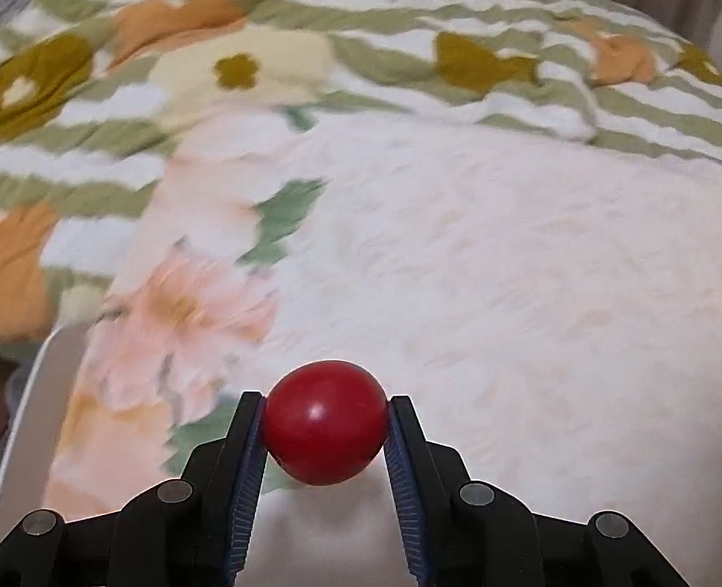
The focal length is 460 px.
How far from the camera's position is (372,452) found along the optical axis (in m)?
0.110

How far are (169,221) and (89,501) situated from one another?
162 millimetres

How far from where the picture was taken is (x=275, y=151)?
284 mm

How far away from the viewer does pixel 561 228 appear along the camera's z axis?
0.858 ft

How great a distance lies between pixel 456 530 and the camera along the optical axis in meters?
0.073

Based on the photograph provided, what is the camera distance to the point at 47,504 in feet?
0.524

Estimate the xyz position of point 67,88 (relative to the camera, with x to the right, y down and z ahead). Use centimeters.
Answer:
(-52.1, -37.1, 63.9)

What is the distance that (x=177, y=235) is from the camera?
246mm

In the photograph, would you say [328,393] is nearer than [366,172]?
Yes

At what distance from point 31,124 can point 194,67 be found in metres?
0.317

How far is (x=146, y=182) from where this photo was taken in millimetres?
517

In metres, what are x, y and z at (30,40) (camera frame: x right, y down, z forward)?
(-0.650, -0.510, 0.629)

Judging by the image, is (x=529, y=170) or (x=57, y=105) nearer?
(x=529, y=170)

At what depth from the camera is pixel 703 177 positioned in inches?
12.24

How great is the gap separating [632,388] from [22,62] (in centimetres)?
98.5

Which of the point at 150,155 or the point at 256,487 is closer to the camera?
the point at 256,487

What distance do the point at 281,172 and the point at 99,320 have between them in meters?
0.141

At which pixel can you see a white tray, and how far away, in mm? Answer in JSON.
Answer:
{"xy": [33, 416], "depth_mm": 156}

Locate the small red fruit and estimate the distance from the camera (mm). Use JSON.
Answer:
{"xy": [324, 421], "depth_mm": 103}
